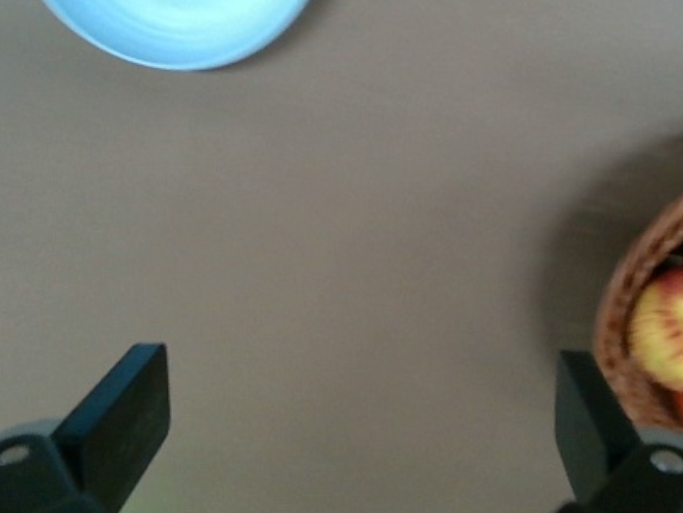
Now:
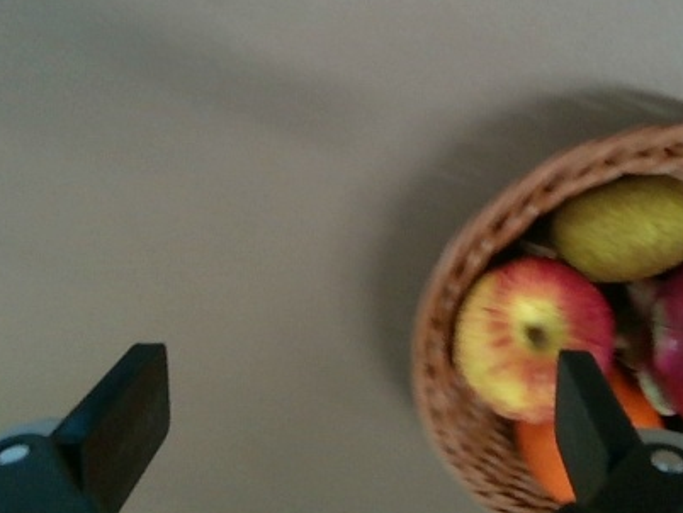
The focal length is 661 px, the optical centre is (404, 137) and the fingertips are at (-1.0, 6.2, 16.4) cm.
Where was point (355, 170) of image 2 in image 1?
[517, 213]
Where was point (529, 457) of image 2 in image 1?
out of view
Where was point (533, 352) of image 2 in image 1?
out of view
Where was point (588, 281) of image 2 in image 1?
out of view
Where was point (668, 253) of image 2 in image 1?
out of view
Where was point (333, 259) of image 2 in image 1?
[504, 285]
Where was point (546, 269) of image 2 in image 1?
out of view
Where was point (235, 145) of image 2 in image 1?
[416, 204]
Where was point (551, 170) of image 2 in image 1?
out of view
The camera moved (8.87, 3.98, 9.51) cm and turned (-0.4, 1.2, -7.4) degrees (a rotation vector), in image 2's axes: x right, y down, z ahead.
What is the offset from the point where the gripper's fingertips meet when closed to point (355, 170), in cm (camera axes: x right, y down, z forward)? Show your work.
In image 1: (517, 213)
Lens distortion: small
Corrected for the turn = (517, 213) rotated by (0.4, -1.2, 7.4) degrees = (492, 221)
Disparity in x = 492 − 355 = 137 px
Pixels from centre = 492 − 404 = 88 px
Depth = (focal length × move right − pixels from centre × move ahead) / disparity = (661 × 8.87 − 88 × 9.51) / 137 = (5863.07 − 836.88) / 137 = 5026.19 / 137 = 36.7 cm
Right of the camera = (x − centre x) × depth / focal length = (355 − 404) × 36.7 / 661 = -2.7 cm
Down from the camera = (y − centre y) × depth / focal length = (170 − 137) × 36.7 / 661 = 1.8 cm
Offset = (right, down, depth) − fingertips = (-2.7, 1.8, 36.7) − (-1.0, 6.2, 16.4) = (-1.7, -4.4, 20.3) cm
Would the fingertips close on that exact spot? no
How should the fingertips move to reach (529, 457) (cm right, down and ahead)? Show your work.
In image 1: out of view, so can't triangulate
Depth by eye ≈ 32.6 cm
Right of the camera = (x − centre x) × depth / focal length = (529 − 404) × 32.6 / 661 = 6.2 cm
Down from the camera = (y − centre y) × depth / focal length = (457 − 137) × 32.6 / 661 = 15.8 cm
Offset = (right, down, depth) − fingertips = (6.2, 15.8, 32.6) − (-1.0, 6.2, 16.4) = (7.2, 9.6, 16.2) cm
Would the fingertips close on that exact spot? no
